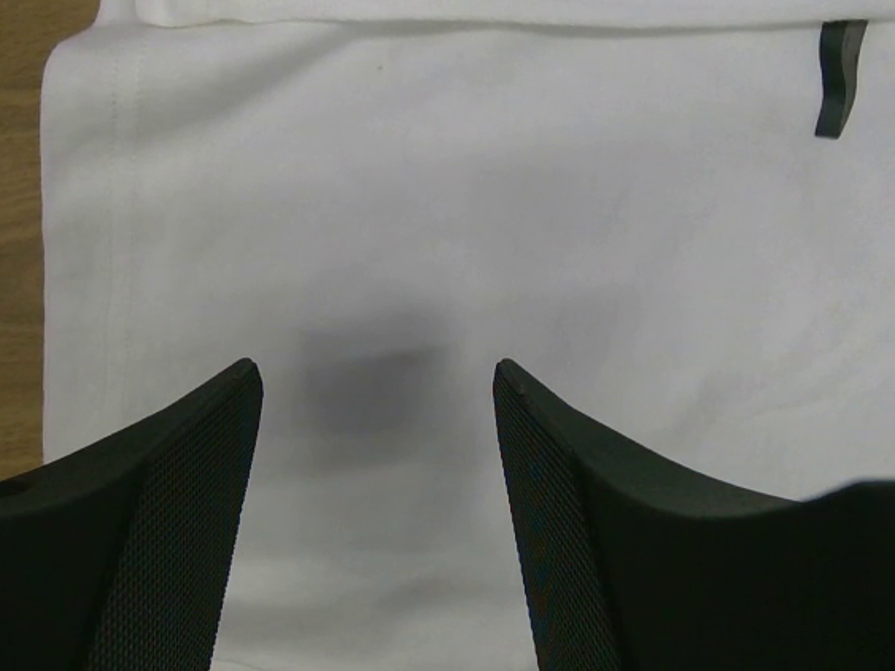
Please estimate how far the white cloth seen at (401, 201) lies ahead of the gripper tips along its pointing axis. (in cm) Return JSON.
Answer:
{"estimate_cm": 5.0}
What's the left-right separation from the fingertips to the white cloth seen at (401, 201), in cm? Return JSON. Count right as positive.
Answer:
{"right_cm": 0.7}
